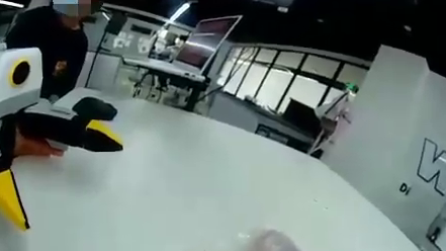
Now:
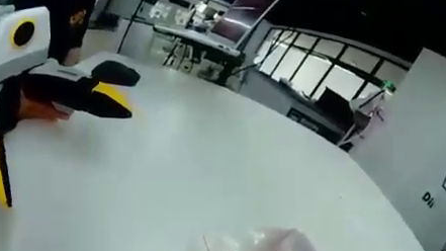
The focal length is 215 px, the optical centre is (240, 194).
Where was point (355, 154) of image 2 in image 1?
[327, 159]
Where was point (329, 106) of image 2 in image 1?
[295, 117]
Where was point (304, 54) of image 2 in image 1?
[266, 68]
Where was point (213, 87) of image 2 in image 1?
[183, 113]
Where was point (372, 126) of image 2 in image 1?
[340, 129]
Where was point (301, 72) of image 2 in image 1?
[265, 87]
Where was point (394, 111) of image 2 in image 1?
[359, 111]
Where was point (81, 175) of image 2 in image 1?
[80, 203]
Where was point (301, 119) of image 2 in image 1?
[270, 134]
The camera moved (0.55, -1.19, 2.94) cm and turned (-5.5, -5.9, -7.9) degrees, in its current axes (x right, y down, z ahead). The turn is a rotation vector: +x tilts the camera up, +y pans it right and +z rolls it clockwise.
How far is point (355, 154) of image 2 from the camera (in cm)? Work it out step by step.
Same point in image 1: (327, 159)
Lens distortion: too large to triangulate
Depth by eye ≈ 277.1 cm
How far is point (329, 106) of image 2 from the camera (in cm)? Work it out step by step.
Same point in image 1: (295, 117)
Lens distortion: too large to triangulate
Depth by eye ≈ 347.5 cm
